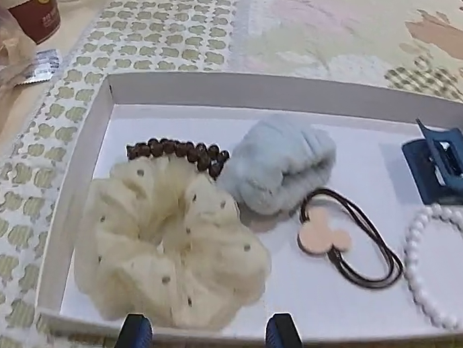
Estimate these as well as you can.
### Which one would be bigger if you held them side by side, the cream scrunchie at (163,246) or the pale blue scrunchie at (283,158)? Format: JSON
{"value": "cream scrunchie"}

### Which horizontal direction does the pale blue scrunchie at (283,158) take toward the cream scrunchie at (163,246) in this image, right or left? Format: JSON
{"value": "left"}

### For the white tray at (137,106) to reach the cream scrunchie at (163,246), which vertical direction in the image does it need to move? Format: JSON
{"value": "down"}

### in the picture, is the cream scrunchie at (163,246) down or up relative to the pale blue scrunchie at (283,158)? Format: JSON
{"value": "down"}

